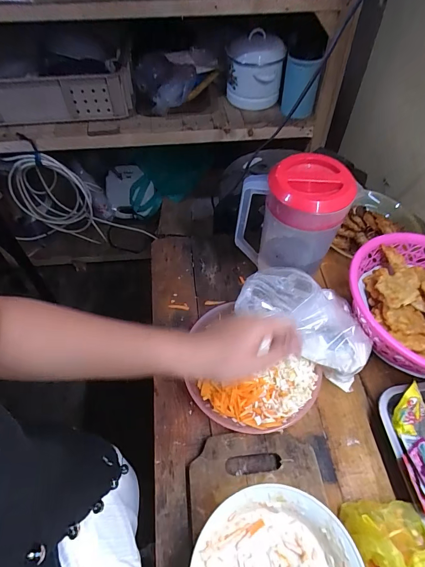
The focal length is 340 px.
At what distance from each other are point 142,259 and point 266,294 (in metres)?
1.010

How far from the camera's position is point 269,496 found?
16.32 inches

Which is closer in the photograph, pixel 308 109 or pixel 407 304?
pixel 407 304

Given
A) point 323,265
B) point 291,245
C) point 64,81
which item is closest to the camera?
point 291,245

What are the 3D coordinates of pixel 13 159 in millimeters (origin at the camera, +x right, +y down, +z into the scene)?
(-603, -377, 1041)

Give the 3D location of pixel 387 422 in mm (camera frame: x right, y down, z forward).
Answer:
(258, 204, 505)

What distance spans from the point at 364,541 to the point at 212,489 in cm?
18.8

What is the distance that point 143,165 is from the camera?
1427 mm

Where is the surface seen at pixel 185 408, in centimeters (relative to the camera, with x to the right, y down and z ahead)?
(-4.2, 19.3, 53.1)

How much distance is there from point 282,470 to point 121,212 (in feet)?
4.040

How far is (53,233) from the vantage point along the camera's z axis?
1.320m

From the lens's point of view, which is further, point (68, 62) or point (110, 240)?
point (110, 240)

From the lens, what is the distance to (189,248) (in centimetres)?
71.9

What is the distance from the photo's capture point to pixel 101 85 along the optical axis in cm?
90.8

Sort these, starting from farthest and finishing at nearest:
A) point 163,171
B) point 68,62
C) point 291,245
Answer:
1. point 163,171
2. point 68,62
3. point 291,245

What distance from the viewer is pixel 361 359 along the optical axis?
1.713 feet

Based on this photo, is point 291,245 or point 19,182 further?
point 19,182

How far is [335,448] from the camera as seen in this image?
0.508 m

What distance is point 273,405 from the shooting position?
507mm

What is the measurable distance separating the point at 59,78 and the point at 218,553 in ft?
3.465

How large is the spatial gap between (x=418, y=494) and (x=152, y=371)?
37.9 cm

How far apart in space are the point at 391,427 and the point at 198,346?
0.342m

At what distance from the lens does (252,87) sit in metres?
1.091
